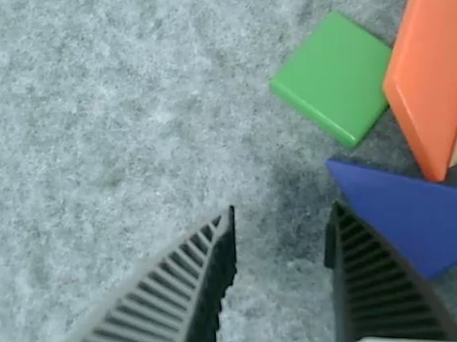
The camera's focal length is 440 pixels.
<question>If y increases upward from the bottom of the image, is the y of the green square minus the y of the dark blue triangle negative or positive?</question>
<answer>Positive</answer>
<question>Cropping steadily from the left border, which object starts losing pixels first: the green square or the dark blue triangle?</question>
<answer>The green square</answer>
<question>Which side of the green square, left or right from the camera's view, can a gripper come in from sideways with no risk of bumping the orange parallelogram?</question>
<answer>Left</answer>
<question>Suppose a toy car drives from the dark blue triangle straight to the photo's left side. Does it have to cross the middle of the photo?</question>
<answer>Yes</answer>
